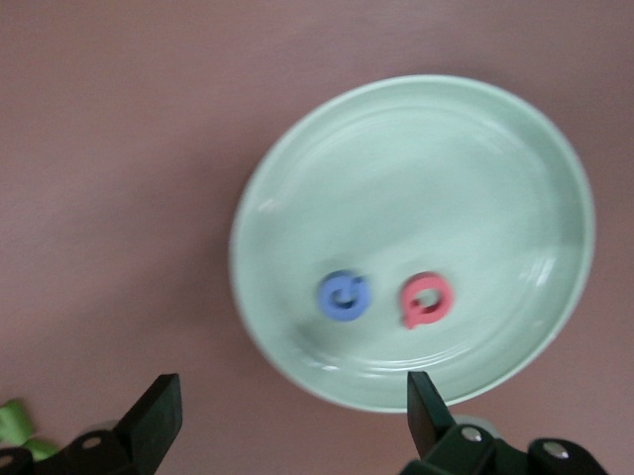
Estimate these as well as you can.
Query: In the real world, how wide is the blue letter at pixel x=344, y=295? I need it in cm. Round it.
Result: 3 centimeters
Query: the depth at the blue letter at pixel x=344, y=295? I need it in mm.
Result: 233 millimeters
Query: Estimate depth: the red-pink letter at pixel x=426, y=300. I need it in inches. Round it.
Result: 9 inches
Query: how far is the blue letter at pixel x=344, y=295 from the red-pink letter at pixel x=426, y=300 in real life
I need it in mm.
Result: 53 millimeters
